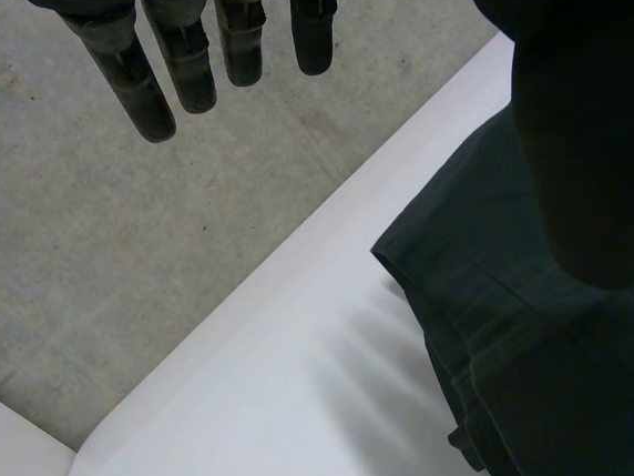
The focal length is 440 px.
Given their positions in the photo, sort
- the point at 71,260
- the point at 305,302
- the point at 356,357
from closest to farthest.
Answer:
the point at 356,357 < the point at 305,302 < the point at 71,260

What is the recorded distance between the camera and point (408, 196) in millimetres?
465

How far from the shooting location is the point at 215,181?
2.148 ft

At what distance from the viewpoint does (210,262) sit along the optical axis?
2.188ft

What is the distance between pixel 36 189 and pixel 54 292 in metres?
0.14

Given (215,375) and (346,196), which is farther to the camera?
(346,196)

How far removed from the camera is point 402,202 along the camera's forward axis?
0.46 m

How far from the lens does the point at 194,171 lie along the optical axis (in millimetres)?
644

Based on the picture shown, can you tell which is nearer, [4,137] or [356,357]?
[356,357]

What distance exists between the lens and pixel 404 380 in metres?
0.26

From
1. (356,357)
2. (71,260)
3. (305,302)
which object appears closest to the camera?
(356,357)

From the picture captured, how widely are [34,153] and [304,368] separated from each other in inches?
18.96

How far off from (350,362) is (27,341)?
51.8 cm

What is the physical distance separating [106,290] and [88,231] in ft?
0.29

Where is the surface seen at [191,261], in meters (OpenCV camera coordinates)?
(-0.189, 0.035, 0.658)

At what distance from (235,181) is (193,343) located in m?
0.24

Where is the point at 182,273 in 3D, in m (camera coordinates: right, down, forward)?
(-0.202, 0.053, 0.656)

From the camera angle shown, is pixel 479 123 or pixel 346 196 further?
pixel 346 196

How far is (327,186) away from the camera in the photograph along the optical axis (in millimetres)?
708

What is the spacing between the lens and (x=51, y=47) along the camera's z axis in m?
0.57

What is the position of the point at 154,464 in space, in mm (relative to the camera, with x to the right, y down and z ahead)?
(-153, 213, 409)

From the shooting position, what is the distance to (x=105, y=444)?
21.81 inches

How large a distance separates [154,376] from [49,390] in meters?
0.15
